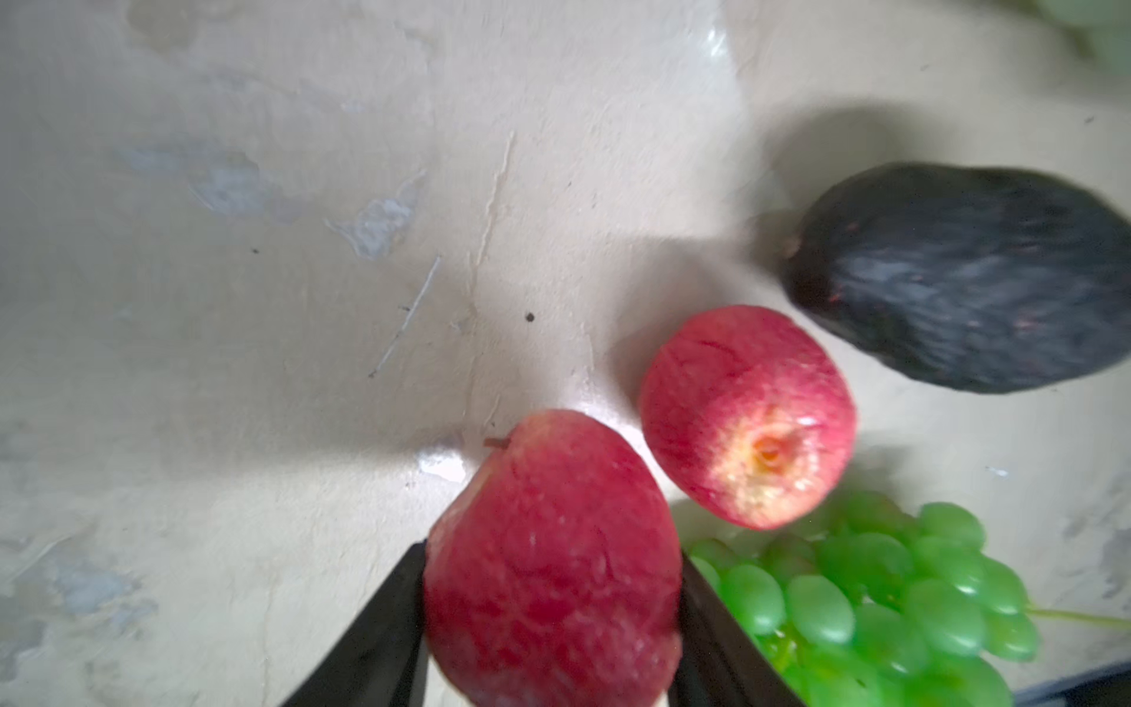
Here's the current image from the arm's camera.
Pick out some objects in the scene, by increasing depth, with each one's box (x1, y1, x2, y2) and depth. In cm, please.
- pale green object: [932, 656, 1014, 707]; 11.5 cm
- pale green object: [801, 645, 884, 707]; 11.7 cm
- pale green object: [904, 579, 987, 656]; 11.8 cm
- pale green object: [853, 604, 931, 678]; 12.1 cm
- pale green object: [785, 575, 855, 644]; 12.3 cm
- pale green object: [719, 564, 786, 637]; 12.9 cm
- pale green object: [911, 536, 986, 596]; 13.1 cm
- green grape bunch: [687, 491, 1040, 707]; 13.1 cm
- pale green object: [849, 533, 915, 607]; 13.5 cm
- pale green object: [977, 557, 1028, 615]; 13.5 cm
- pale green object: [918, 502, 986, 551]; 14.9 cm

